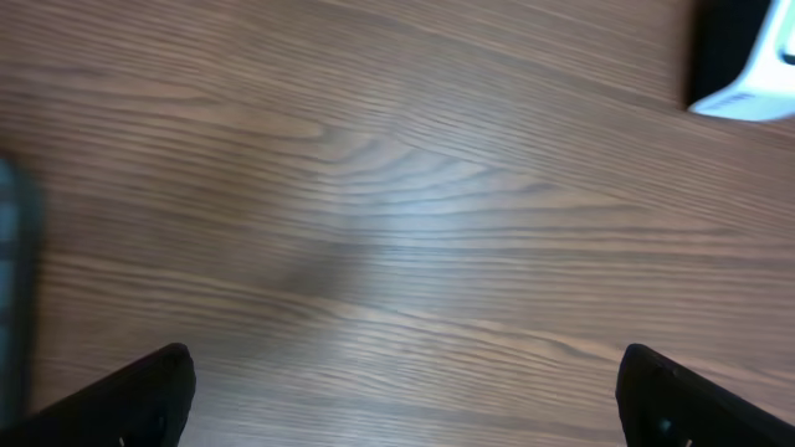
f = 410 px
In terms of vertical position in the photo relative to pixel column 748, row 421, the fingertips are further up.
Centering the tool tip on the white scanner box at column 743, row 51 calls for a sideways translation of 25.4 cm to the right.
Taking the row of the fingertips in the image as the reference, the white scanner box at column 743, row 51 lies above it.
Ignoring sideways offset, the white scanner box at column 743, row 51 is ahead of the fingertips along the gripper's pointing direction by 25.1 cm.
